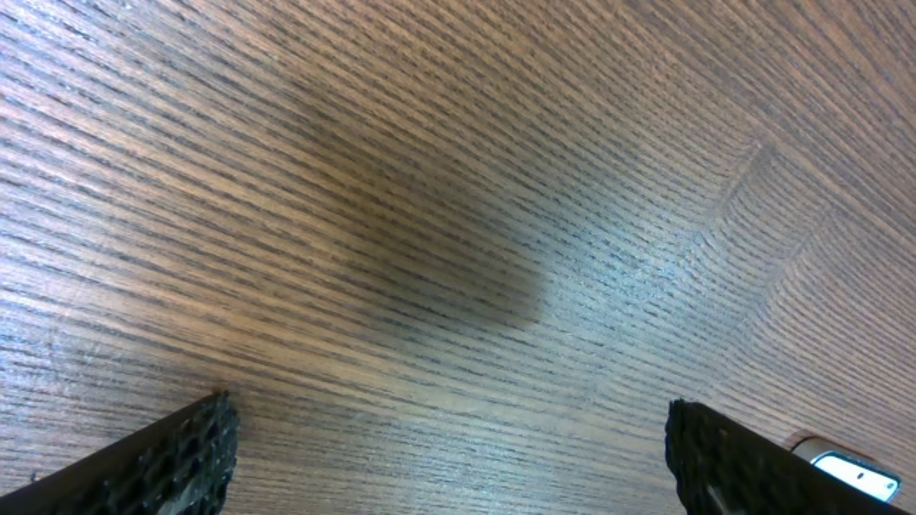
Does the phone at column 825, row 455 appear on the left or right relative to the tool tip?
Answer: Right.
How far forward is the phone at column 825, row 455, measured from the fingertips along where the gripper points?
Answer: 51 mm.
